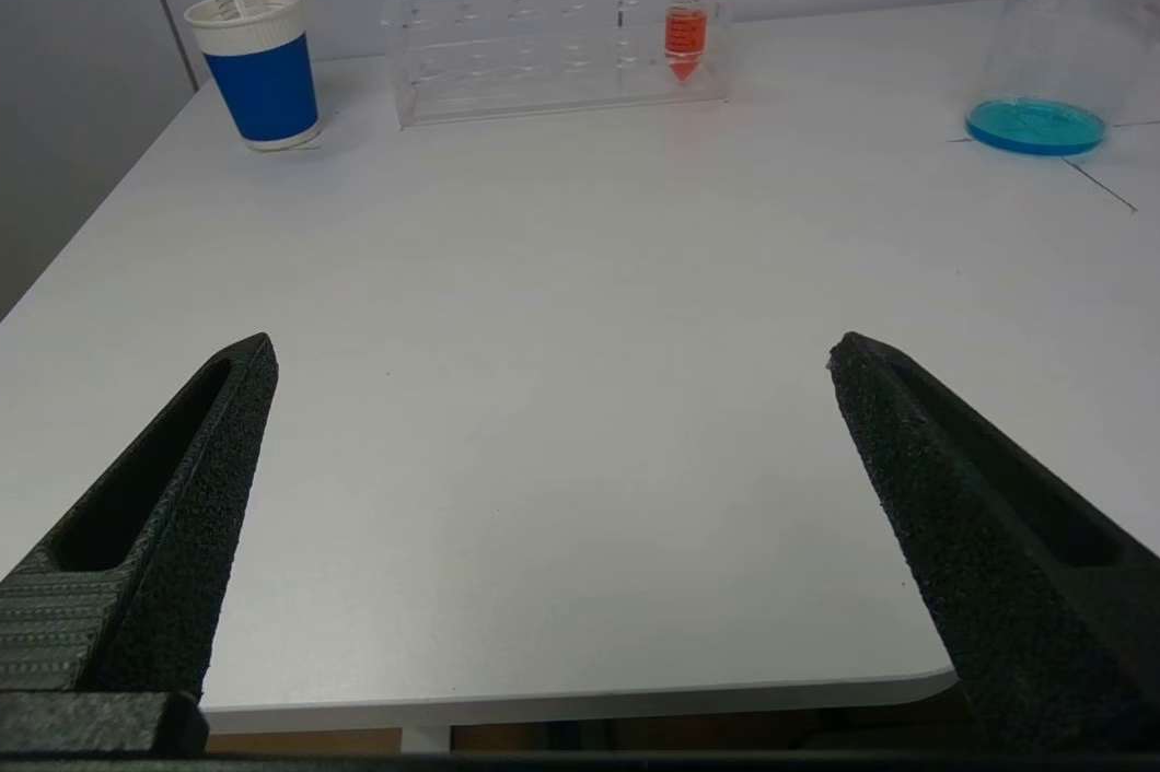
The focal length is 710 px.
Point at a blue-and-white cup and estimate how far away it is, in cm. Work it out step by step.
Location: (252, 46)
Opposite edges: (216, 80), (308, 60)
Size in the image = √((308 − 216)² + (80 − 60)²) = 94 px
Actual size ≈ 6.4 cm
Distance from the camera = focal length × actual size ÷ size in the image = 710 × 6.4 ÷ 94 = 48.3 cm
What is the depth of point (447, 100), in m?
0.53
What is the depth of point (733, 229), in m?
0.38
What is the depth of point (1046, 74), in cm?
40.3
